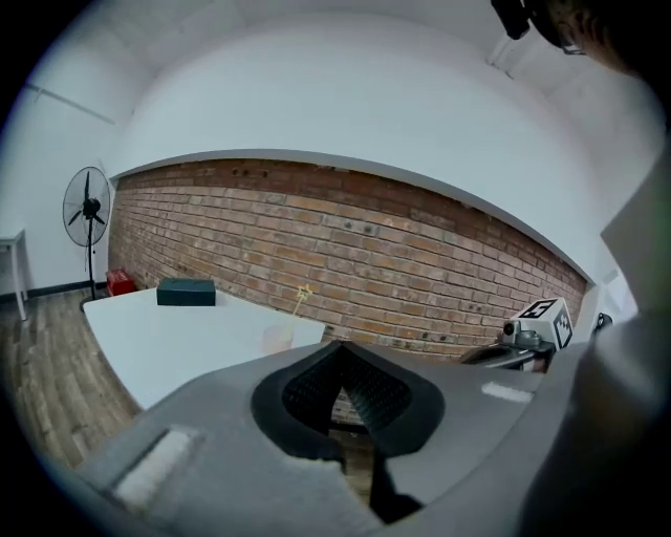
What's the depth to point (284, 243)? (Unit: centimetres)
roughly 67.9 cm
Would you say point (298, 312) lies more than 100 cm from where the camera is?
no
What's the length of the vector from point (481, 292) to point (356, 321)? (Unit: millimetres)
roughly 650 mm
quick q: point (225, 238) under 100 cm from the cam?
yes
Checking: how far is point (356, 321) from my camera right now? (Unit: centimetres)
roughly 68.1 cm
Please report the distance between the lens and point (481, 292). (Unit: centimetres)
roughly 62.7 cm
